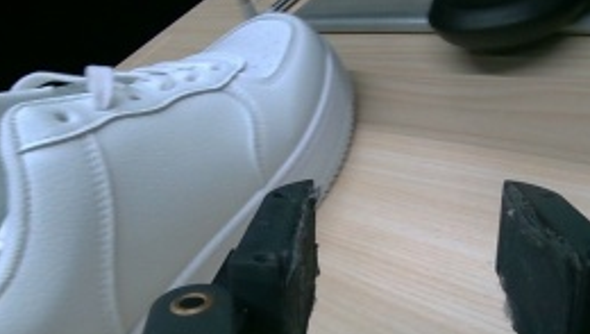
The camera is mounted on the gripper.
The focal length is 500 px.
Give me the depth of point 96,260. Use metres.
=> 0.166
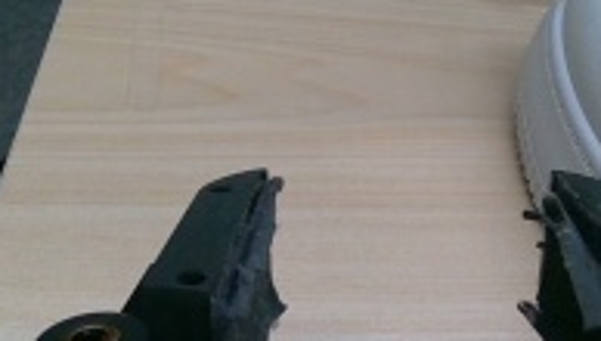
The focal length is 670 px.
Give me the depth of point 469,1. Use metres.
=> 0.282
